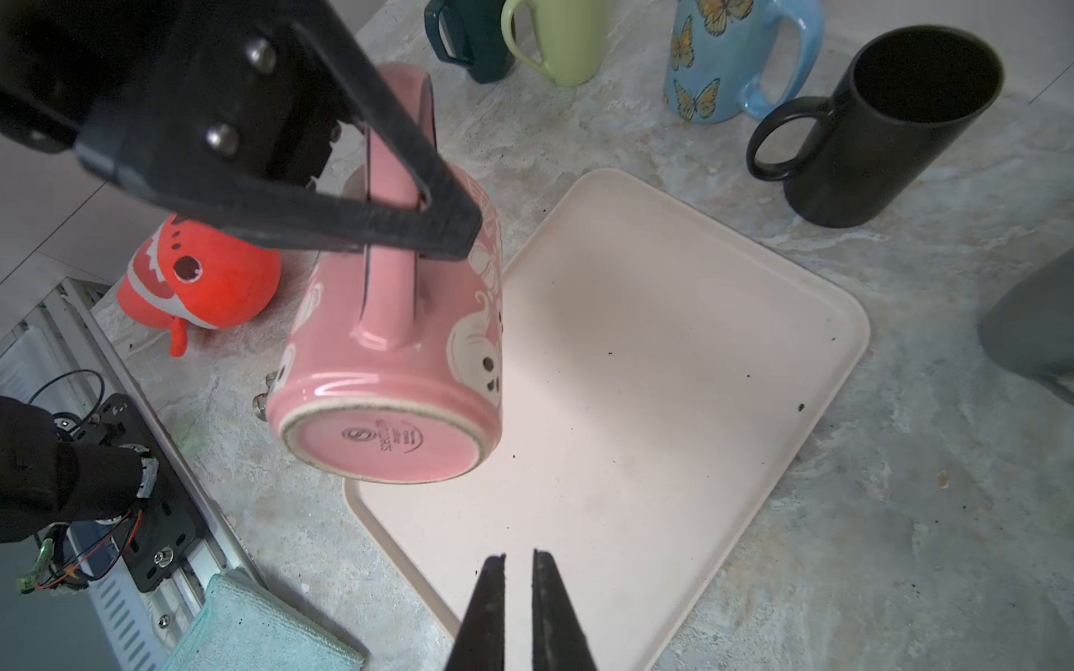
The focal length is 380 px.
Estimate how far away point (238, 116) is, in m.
0.092
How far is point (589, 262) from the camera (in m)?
0.352
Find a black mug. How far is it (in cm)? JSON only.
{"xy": [923, 80], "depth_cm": 26.7}
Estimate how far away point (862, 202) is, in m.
0.293
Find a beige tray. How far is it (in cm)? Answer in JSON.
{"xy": [684, 350], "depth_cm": 31.3}
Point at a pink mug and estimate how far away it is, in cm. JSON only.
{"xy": [382, 406], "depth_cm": 11.0}
